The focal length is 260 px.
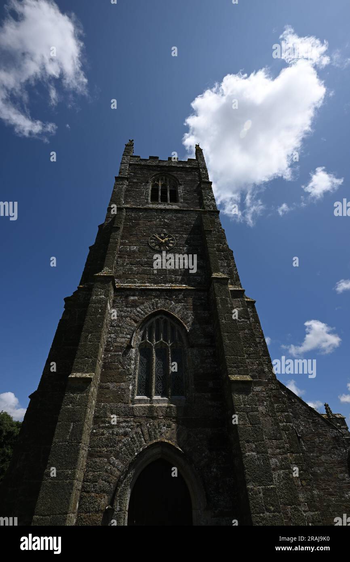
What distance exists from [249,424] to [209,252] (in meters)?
6.13

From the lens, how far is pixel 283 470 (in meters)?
6.04

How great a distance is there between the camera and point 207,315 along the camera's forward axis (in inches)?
356

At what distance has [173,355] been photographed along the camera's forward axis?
8.44m

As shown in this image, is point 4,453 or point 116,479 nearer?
point 116,479

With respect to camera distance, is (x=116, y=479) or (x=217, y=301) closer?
(x=116, y=479)

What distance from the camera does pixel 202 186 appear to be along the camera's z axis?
14.5 meters

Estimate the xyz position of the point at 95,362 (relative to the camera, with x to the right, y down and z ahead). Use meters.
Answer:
(-2.12, 2.18, 6.85)

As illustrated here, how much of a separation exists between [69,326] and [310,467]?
29.2 ft

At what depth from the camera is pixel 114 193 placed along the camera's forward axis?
13.3 m

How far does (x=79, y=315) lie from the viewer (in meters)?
8.91

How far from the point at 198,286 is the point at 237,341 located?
9.99ft

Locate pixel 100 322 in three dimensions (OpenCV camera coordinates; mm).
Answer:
(-2218, 1214, 7609)

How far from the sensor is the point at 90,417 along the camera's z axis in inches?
257

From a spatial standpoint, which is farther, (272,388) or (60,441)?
(272,388)

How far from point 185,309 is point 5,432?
24.7 meters

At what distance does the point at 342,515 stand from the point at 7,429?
87.5 feet

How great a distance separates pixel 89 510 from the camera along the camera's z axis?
570 centimetres

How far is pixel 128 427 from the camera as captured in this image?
6.84 m

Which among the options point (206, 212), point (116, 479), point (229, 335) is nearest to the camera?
point (116, 479)

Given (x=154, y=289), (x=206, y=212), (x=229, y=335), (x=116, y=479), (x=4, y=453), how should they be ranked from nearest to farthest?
(x=116, y=479), (x=229, y=335), (x=154, y=289), (x=206, y=212), (x=4, y=453)

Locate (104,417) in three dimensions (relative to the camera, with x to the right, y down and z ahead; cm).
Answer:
(-188, 368, 691)

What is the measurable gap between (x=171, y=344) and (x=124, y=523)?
14.7 ft
